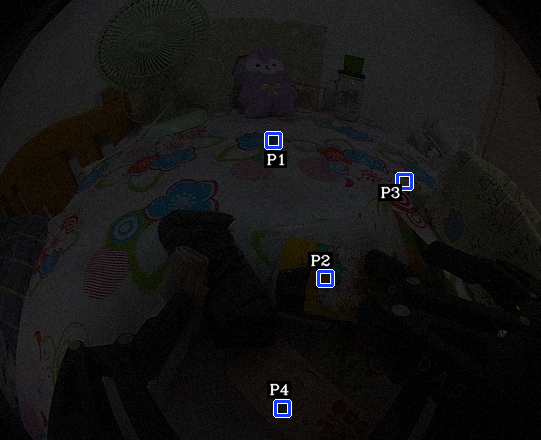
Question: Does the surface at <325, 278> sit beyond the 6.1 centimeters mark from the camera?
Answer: Yes.

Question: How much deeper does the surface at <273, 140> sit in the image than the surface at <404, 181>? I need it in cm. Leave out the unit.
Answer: 5.7

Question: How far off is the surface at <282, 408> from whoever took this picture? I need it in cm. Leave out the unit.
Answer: 8.0

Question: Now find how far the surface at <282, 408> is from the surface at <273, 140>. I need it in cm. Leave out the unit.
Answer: 34.0

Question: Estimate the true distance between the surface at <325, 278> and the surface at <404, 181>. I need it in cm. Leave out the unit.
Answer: 24.4

